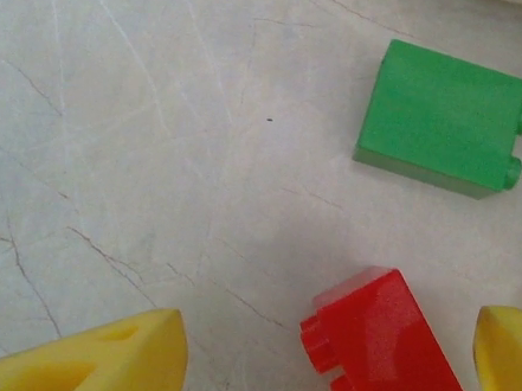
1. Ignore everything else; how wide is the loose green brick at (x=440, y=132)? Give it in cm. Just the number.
3.9
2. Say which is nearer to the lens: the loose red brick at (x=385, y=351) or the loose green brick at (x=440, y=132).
loose red brick
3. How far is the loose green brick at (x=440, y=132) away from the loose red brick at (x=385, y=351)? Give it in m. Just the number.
0.055
